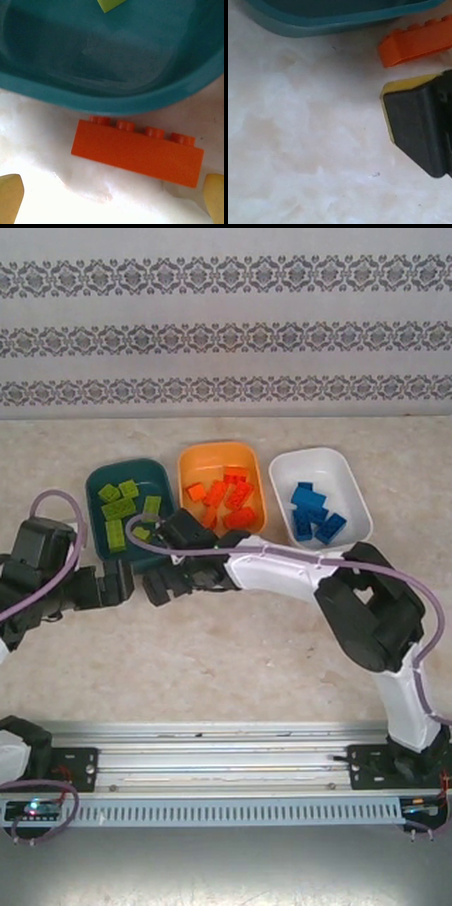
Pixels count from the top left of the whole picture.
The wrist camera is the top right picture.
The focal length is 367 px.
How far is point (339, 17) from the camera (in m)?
0.220
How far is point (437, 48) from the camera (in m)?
0.276
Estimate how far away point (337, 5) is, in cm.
28.9
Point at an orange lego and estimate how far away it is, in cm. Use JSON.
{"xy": [423, 41], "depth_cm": 27.4}
